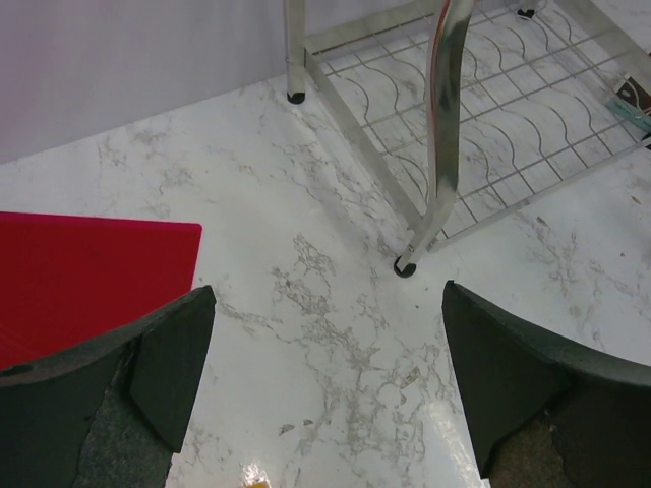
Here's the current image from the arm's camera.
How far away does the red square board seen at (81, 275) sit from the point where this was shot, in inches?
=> 15.9in
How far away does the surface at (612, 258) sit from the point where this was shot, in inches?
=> 17.5in
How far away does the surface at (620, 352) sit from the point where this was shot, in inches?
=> 15.9in
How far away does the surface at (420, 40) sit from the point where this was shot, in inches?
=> 22.0in
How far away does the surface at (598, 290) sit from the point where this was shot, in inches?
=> 16.9in
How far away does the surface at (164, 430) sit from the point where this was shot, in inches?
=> 4.1in
